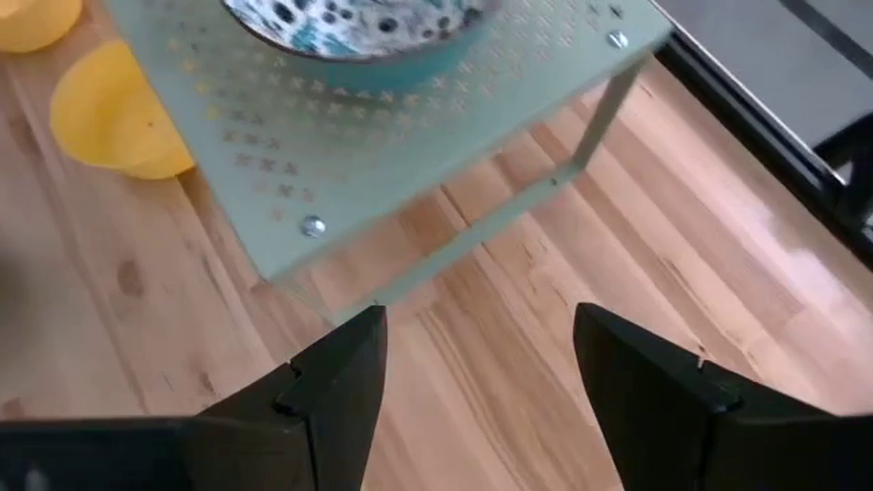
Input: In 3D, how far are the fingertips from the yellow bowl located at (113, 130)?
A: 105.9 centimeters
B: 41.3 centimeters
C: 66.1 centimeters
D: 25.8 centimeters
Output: B
